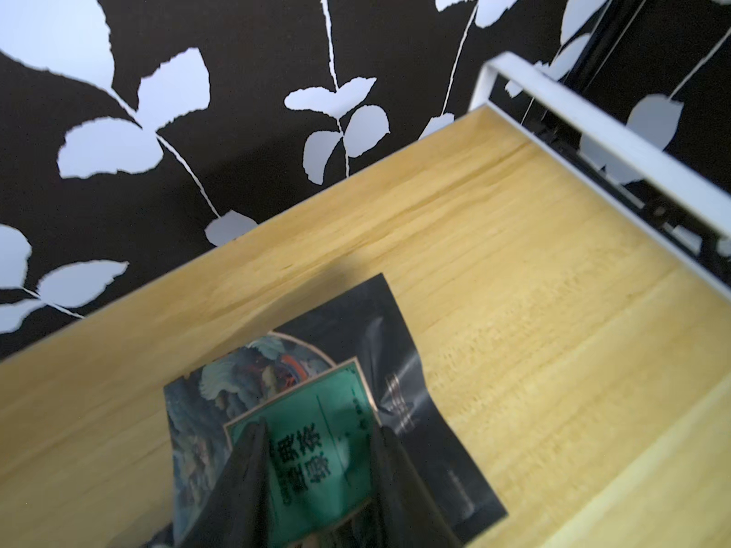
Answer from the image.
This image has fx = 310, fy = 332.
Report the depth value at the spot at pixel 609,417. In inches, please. about 4 inches
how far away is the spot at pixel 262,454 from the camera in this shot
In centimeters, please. about 8 centimeters
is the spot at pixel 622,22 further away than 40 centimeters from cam yes
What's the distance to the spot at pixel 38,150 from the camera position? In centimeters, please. about 24 centimeters
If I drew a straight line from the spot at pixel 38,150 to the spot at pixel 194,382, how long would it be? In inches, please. about 12 inches
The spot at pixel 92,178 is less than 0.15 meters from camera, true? no
